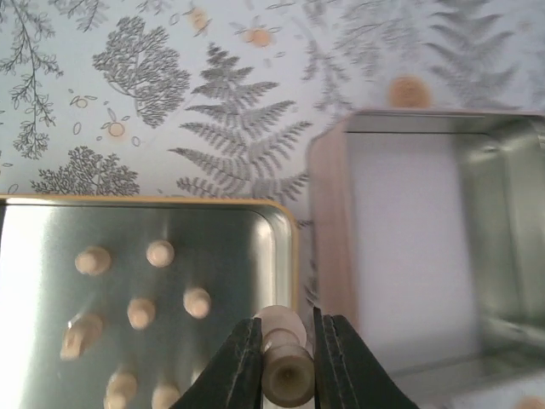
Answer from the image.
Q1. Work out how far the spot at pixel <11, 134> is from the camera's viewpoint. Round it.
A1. About 0.22m from the camera.

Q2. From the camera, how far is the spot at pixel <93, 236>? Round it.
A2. It's about 0.22m away.

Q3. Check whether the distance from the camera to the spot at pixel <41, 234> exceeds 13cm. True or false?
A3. True.

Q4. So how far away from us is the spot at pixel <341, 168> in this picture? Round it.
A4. It's 0.22m away.

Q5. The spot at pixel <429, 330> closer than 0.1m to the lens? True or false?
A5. False.

